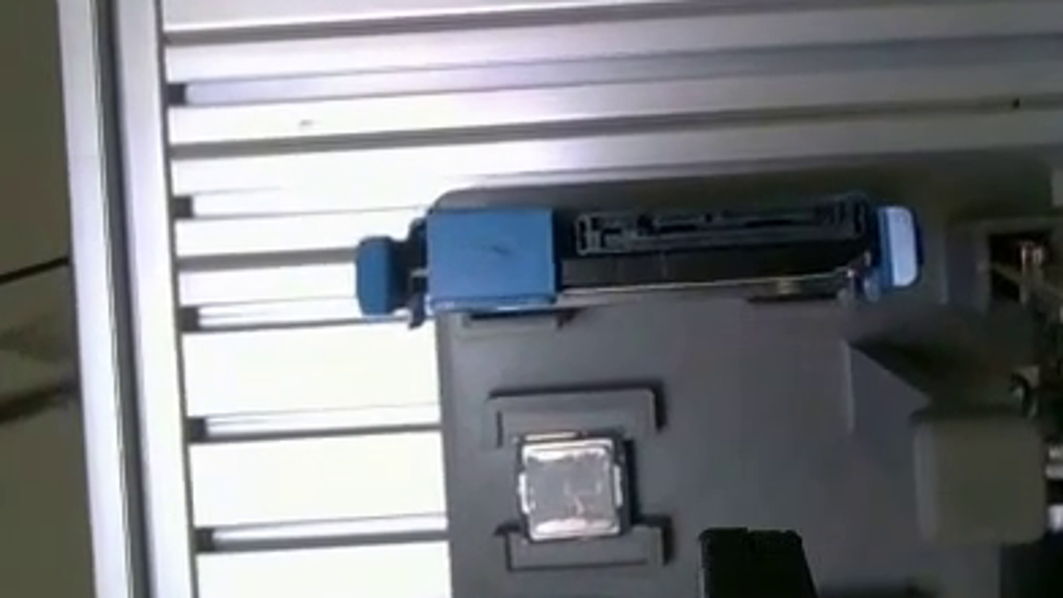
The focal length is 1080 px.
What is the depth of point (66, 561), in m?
1.160
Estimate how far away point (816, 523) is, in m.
0.374
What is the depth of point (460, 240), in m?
0.221
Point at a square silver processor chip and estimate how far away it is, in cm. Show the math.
Pixel: (572, 471)
Endpoints: (517, 486), (623, 486)
Span in the image = 623 - 517 = 106 px
True span: about 3.6 cm
Distance from the camera = focal length * true span / span in the image = 1080 * 3.6 / 106 = 36.7 cm
